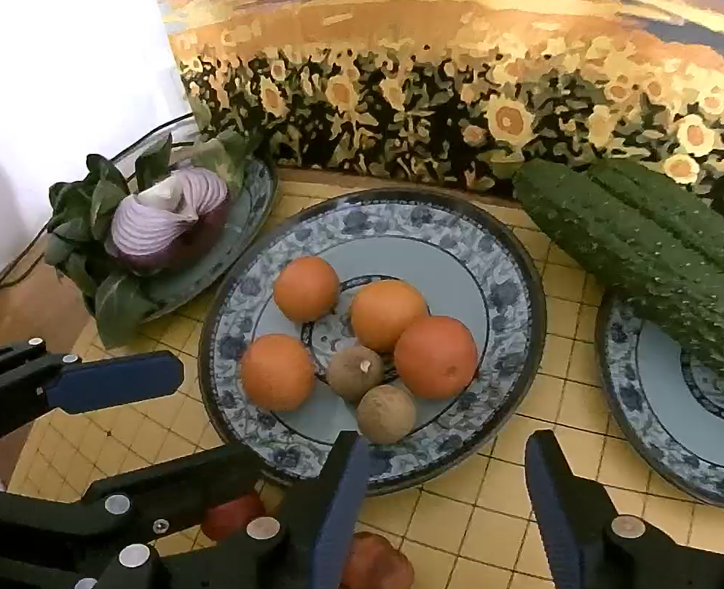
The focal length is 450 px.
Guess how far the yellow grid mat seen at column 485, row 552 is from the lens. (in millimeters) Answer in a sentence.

The yellow grid mat seen at column 485, row 552 is at a depth of 152 mm.

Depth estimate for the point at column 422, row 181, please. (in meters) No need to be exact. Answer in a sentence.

From the lens, the point at column 422, row 181 is about 0.29 m away.

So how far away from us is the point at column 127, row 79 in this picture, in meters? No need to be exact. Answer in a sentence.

The range from the camera to the point at column 127, row 79 is 0.37 m.

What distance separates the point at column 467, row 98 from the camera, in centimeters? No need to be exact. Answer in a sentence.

Relative to the camera, the point at column 467, row 98 sits at a depth of 23 cm.

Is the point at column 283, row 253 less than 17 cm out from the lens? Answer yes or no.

no

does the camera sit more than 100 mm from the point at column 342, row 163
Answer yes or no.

yes

